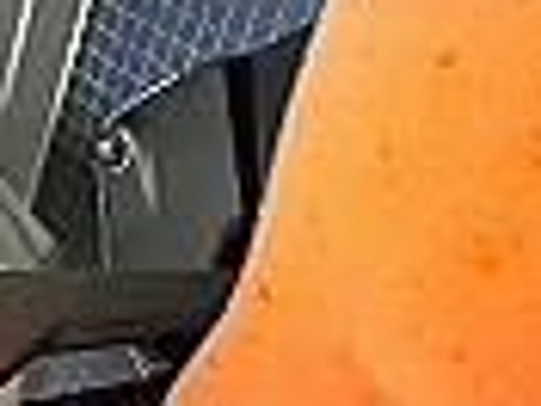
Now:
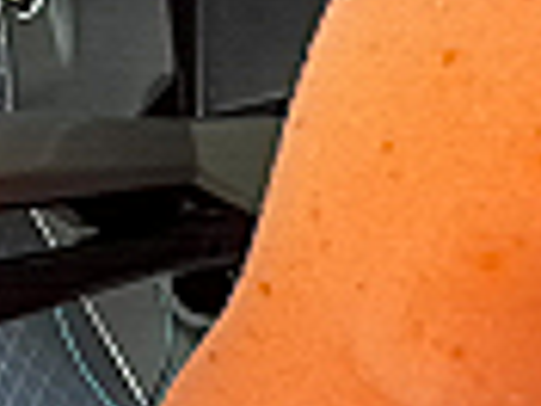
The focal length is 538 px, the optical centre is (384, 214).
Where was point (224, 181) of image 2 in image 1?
hidden
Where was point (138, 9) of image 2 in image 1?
[210, 163]
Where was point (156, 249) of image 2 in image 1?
out of view
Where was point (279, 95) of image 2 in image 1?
hidden
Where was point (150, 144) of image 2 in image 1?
hidden
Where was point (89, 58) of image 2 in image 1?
[170, 206]
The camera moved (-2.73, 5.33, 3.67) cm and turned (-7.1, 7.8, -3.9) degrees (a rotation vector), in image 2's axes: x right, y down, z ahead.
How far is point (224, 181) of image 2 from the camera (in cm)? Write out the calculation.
Match in image 1: hidden, so can't triangulate
Estimated depth: about 30.1 cm
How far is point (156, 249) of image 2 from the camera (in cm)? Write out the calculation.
Match in image 1: out of view, so can't triangulate
Estimated depth: about 26.7 cm
